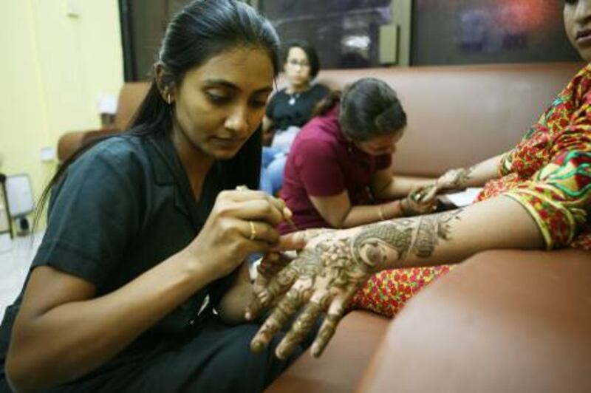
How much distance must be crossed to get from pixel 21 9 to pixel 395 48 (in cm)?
251

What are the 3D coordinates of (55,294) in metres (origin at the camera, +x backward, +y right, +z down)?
(-0.62, -0.34, 0.14)

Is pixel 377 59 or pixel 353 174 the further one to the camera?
pixel 377 59

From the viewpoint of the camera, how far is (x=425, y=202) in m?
1.62

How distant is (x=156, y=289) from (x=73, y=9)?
347 centimetres

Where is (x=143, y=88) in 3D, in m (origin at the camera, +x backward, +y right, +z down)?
(-3.43, -1.18, -0.84)

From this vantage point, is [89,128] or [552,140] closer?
[552,140]

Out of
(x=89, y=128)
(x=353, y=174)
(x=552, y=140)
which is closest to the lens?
(x=552, y=140)

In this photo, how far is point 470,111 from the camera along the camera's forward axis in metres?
2.13

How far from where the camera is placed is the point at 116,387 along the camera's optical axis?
72 centimetres

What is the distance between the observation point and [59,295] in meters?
0.62

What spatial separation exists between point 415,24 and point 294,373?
257 cm

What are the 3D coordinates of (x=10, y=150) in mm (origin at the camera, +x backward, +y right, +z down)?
(-3029, -1946, -316)

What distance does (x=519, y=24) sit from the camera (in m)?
2.51

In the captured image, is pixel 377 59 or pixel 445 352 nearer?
pixel 445 352

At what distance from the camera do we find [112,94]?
12.6 feet

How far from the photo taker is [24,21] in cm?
301

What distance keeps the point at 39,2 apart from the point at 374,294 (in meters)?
3.27

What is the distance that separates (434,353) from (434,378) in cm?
3

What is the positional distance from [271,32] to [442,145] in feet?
4.97

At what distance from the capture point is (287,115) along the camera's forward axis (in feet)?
9.54

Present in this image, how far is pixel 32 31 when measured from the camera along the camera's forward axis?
308cm

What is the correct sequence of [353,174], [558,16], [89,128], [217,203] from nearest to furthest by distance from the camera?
1. [217,203]
2. [353,174]
3. [558,16]
4. [89,128]
